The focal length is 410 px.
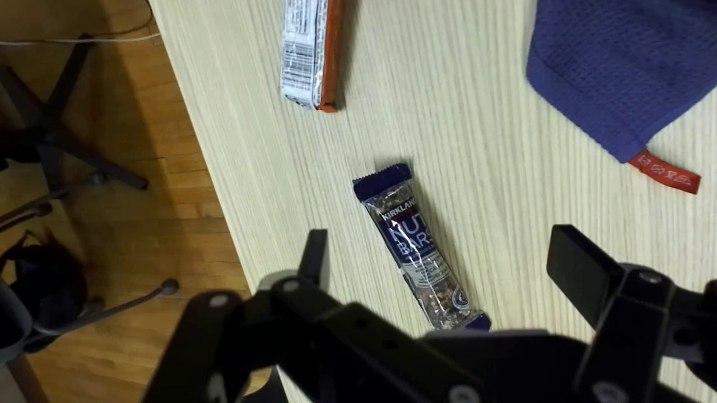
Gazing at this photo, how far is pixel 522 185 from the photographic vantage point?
29.4 cm

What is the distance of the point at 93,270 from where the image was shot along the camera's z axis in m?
1.80

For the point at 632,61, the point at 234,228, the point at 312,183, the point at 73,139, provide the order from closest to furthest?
the point at 632,61 < the point at 312,183 < the point at 234,228 < the point at 73,139

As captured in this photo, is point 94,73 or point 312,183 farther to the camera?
point 94,73

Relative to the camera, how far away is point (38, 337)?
1.35m

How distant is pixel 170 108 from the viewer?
1.30m

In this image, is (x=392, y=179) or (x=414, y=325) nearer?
(x=392, y=179)

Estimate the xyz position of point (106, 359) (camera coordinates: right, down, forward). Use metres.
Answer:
(-1.247, 0.775, 2.018)

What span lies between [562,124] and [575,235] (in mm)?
154

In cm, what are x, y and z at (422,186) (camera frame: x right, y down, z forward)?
(4.8, -1.3, 32.4)

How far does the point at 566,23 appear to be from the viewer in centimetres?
24.4

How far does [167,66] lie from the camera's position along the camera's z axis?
4.109 ft

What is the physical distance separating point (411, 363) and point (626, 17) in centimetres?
24.8

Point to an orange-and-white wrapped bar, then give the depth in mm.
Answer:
[306,56], 300 mm

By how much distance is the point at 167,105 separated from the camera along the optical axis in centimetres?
130.4

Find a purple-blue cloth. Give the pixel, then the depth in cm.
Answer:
(622, 67), 24.2 cm

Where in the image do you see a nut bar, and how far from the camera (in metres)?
(420,246), 0.315 metres

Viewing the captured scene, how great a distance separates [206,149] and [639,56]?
0.35m

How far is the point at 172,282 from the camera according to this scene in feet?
5.20
